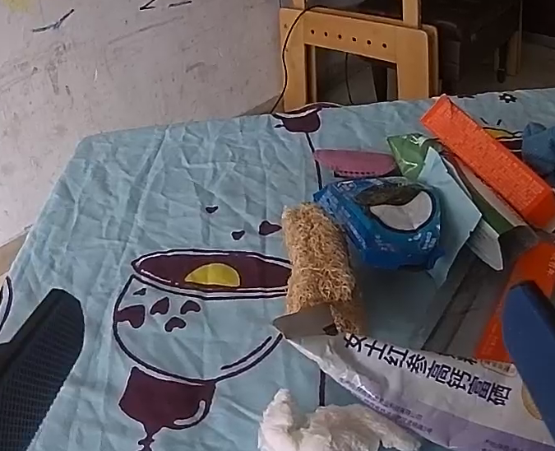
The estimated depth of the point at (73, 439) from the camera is 20.8cm.
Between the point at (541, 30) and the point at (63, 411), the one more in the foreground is the point at (63, 411).
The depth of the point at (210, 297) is 27.9cm.
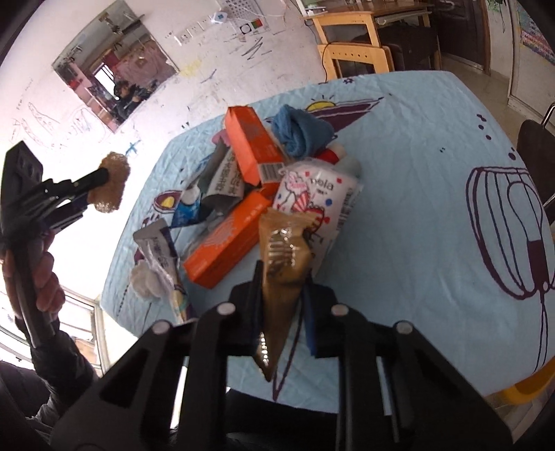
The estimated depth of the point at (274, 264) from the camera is 9.5cm.
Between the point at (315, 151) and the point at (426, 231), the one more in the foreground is the point at (426, 231).
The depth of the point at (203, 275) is 16.0cm.
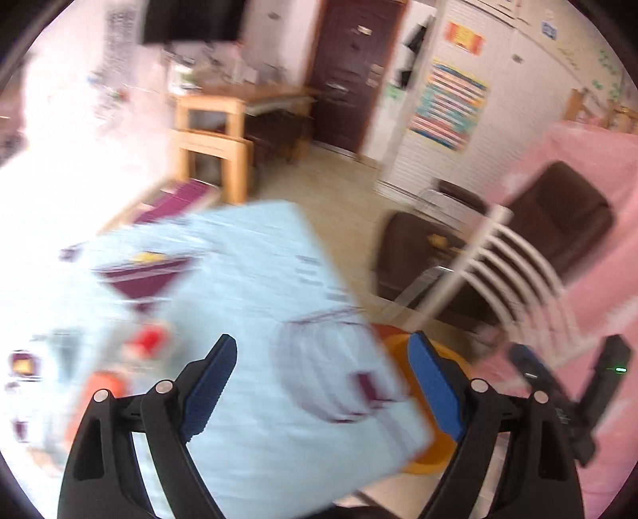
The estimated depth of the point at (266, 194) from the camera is 172.0cm.
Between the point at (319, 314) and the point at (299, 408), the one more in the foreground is the point at (299, 408).
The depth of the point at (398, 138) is 176.4cm.
